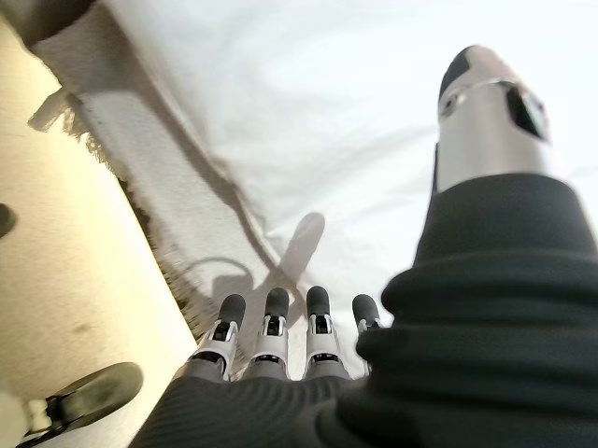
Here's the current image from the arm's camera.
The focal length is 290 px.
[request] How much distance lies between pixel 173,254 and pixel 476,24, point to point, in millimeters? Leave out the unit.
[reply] 321
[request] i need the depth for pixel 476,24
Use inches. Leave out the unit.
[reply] 7.6
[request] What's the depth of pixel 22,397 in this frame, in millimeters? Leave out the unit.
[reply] 377
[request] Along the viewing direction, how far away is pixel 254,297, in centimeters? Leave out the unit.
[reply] 26.4
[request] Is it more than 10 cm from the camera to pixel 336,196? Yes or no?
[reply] Yes
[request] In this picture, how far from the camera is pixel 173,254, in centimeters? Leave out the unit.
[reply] 31.0
